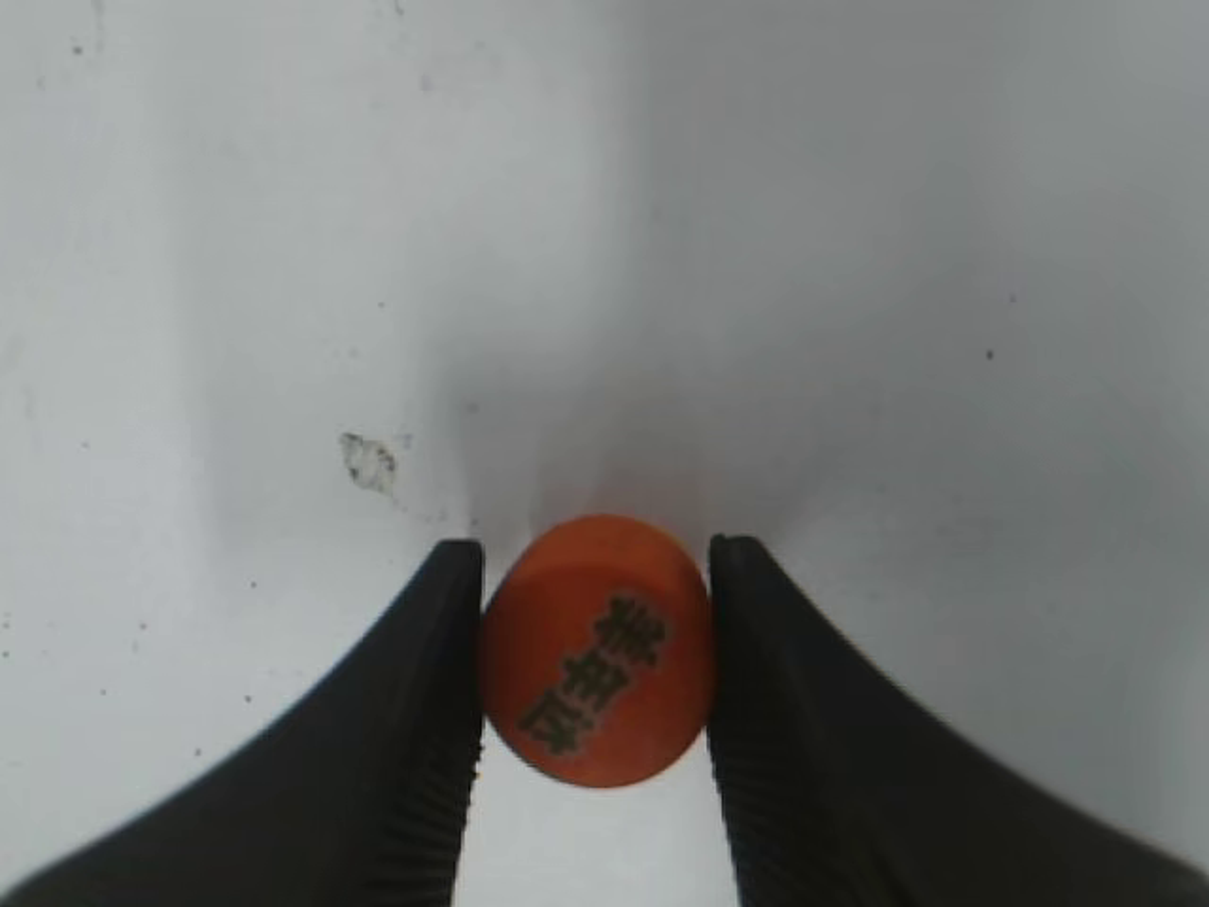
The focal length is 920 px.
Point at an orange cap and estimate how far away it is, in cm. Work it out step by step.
Position in the image: (597, 628)
Opposite edges: (596, 516), (596, 787)
Apparent span = 787 - 516 = 271 px
Actual span ≈ 3.1 cm
Distance = focal length * actual span / apparent span = 920 * 3.1 / 271 = 10.5 cm
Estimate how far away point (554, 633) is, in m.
0.104
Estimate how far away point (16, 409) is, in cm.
13.2
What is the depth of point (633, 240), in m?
0.120
